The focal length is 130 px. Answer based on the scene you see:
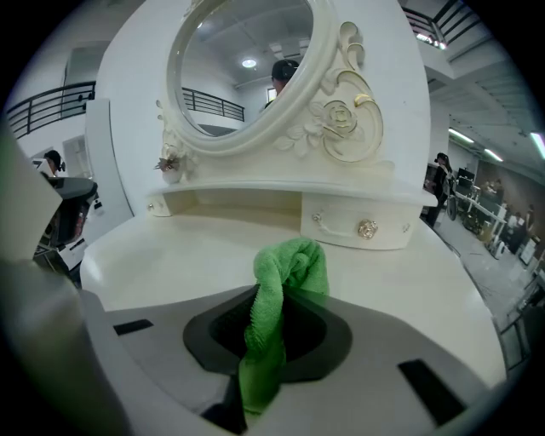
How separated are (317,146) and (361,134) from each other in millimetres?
86

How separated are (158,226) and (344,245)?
432 mm

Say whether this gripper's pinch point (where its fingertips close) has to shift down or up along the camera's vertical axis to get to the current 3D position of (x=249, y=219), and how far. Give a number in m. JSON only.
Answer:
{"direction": "up", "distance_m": 0.055}

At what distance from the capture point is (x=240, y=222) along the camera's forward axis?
263mm

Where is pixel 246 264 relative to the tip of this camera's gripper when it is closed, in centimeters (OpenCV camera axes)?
(-2.7, 0.4, 5.4)

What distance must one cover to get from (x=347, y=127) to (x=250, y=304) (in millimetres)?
289

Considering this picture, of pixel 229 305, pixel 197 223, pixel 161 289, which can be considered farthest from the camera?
pixel 197 223

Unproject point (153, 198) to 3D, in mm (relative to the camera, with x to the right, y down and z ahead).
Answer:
(-374, -67, 314)

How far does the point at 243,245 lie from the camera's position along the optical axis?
0.643 ft

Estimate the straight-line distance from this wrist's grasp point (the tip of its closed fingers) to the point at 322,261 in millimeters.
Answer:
53

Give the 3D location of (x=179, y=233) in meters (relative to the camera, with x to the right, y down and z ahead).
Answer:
(-0.203, 0.029, 0.242)

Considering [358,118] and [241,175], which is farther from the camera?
[241,175]

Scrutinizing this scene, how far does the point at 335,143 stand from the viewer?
20.6 centimetres

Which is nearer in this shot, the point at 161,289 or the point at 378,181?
the point at 161,289

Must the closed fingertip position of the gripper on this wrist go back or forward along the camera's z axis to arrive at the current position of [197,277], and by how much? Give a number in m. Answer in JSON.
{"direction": "forward", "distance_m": 0.036}

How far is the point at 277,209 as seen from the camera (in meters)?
0.306

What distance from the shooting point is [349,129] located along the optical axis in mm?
182

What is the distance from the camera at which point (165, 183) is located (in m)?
0.325

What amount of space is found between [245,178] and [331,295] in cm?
29.8

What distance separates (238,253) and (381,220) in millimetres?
196

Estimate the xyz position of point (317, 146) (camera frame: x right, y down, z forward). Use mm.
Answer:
(85, -144, 221)

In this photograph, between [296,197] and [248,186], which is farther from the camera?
[296,197]

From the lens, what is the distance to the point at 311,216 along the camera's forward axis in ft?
0.575

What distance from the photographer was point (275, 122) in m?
0.216

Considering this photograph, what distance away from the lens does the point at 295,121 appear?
0.698 ft

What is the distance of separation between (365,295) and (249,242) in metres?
0.171

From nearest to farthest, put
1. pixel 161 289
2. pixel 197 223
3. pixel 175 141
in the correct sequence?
1. pixel 161 289
2. pixel 197 223
3. pixel 175 141
